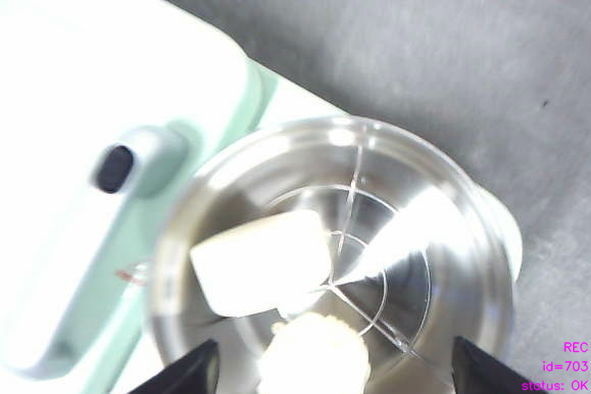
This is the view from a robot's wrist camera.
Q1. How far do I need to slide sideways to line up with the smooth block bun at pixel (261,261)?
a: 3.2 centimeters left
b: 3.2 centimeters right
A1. a

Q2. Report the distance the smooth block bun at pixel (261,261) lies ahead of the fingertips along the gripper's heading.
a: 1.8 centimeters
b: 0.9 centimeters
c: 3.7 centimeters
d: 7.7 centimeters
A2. d

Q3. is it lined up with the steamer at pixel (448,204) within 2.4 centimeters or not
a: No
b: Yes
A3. a

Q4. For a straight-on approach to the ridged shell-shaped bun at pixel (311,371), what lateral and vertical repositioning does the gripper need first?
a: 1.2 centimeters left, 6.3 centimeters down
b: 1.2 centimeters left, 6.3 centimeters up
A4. a

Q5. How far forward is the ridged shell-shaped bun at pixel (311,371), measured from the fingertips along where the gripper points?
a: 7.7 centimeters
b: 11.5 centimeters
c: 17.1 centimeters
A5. a

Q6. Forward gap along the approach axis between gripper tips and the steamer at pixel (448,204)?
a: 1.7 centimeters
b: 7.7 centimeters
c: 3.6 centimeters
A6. b

